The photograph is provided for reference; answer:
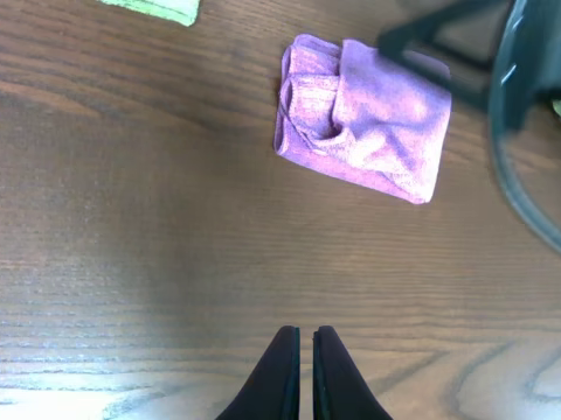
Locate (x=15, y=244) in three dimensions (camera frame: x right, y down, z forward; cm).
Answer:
(-16.0, 2.1, 23.8)

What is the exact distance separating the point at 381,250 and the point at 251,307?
12.3 centimetres

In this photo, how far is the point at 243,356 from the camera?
26.8 centimetres

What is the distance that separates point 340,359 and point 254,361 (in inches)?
8.41

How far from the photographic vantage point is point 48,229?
0.245 meters

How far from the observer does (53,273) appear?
24.1 cm

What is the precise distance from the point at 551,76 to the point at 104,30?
0.284 metres

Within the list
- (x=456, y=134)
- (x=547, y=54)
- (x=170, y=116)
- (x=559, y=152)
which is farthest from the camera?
(x=559, y=152)

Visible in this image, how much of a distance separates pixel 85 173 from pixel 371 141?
7.72 inches

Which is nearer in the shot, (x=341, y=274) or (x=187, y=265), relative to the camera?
(x=187, y=265)

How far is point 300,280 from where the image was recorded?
29.3 centimetres

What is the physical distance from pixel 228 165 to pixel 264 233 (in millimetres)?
59

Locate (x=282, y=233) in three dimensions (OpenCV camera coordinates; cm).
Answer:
(0.2, 1.9, 29.6)

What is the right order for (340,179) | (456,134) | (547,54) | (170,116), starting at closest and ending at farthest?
(547,54), (170,116), (340,179), (456,134)

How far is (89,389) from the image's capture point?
9.23 inches

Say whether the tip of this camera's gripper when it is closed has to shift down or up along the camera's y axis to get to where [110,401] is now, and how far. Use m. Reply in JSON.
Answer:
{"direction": "down", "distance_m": 0.084}

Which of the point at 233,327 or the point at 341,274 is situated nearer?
the point at 233,327

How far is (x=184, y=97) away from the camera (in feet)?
0.958

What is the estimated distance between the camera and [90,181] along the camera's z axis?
25.9 centimetres

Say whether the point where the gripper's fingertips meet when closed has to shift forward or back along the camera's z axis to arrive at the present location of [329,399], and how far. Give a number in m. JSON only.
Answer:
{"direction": "back", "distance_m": 0.035}

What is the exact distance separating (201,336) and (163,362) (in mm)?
28

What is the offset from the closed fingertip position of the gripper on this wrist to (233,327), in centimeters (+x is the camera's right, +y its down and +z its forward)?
(-3.8, 4.9, 17.4)

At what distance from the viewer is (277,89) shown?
32.1 centimetres

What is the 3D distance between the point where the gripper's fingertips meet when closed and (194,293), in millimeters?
184

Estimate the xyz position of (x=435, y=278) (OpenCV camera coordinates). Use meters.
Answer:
(0.141, 0.062, 0.336)

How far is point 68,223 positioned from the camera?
249mm

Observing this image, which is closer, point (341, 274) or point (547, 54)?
point (547, 54)
